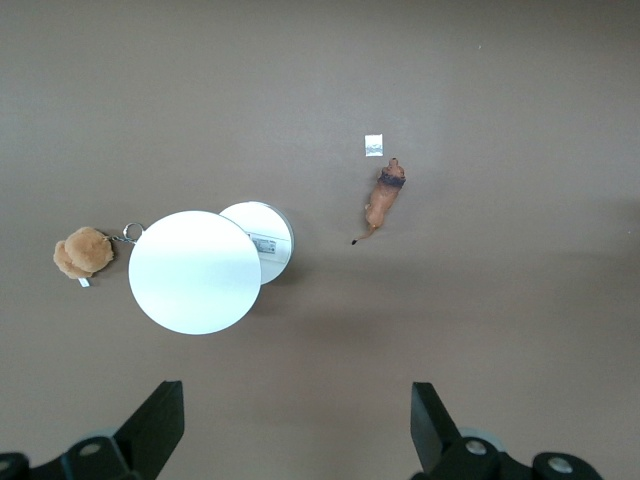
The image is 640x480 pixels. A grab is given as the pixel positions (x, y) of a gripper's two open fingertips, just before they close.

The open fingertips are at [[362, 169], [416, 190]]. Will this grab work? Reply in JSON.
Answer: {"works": true}

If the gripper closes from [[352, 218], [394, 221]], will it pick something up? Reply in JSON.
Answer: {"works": true}

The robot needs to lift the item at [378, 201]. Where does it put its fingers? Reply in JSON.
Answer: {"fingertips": [[366, 187], [401, 201]]}

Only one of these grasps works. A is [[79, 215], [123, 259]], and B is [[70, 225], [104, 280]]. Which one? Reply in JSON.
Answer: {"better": "B", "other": "slips"}

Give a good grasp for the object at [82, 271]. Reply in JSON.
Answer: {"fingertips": [[77, 222], [98, 280]]}

